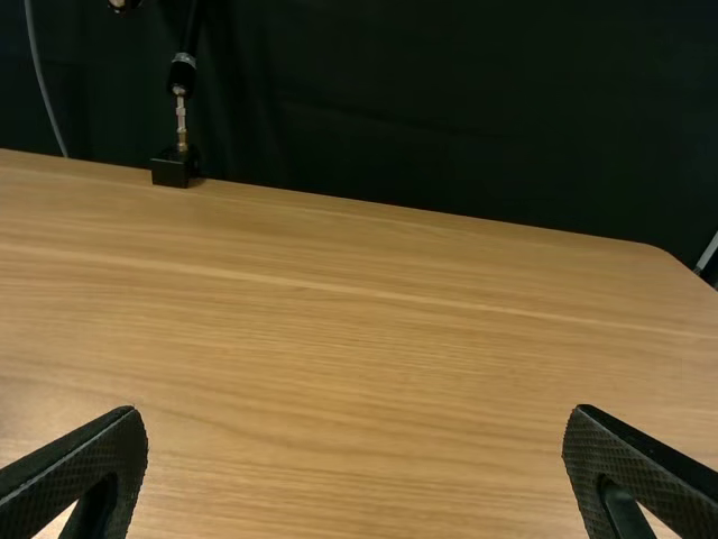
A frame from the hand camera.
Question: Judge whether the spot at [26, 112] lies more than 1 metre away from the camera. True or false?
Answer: false

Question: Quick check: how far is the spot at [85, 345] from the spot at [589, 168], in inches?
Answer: About 28.4 inches apart.

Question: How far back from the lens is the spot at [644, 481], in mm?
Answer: The depth is 68 millimetres.

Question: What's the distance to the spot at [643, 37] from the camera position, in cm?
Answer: Its depth is about 59.7 centimetres.

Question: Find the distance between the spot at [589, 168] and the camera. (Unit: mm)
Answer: 693 millimetres or so.

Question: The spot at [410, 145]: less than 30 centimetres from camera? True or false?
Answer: false

